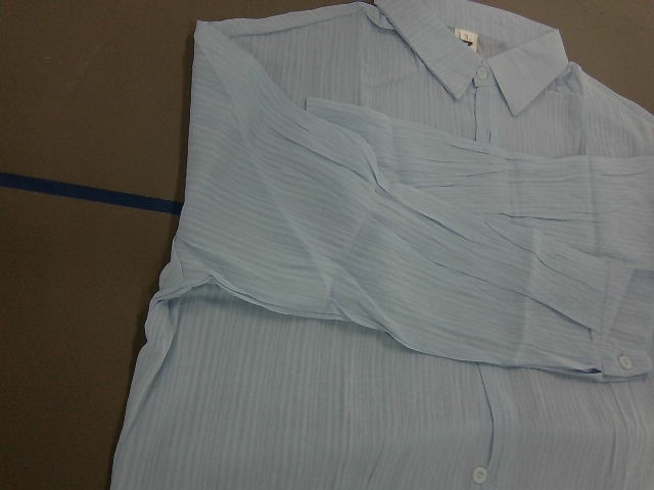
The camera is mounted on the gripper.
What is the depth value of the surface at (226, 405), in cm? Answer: about 32.6 cm
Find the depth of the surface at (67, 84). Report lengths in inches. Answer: about 13.8 in
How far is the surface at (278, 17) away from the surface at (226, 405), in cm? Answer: about 32.5 cm
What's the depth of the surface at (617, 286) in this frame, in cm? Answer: about 45.2 cm
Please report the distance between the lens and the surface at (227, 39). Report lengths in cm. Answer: about 39.3 cm
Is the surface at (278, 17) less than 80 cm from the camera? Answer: yes
